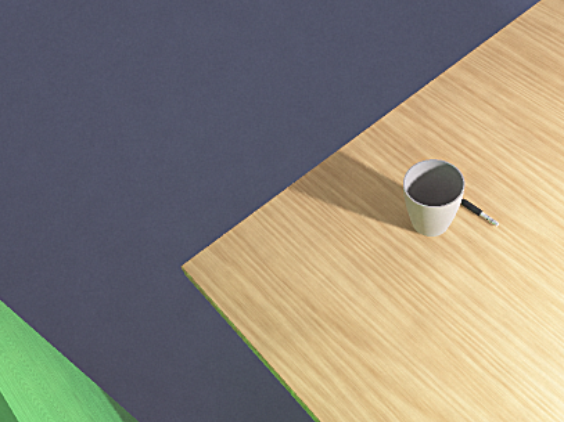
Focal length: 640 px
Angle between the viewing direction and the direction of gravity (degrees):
36 degrees
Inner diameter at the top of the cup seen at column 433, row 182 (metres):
0.08 m
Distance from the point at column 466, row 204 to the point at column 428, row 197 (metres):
0.05 m
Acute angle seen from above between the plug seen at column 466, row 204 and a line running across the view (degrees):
47 degrees
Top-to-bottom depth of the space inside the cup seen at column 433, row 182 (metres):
0.09 m
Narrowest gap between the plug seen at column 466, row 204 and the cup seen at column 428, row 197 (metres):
0.02 m
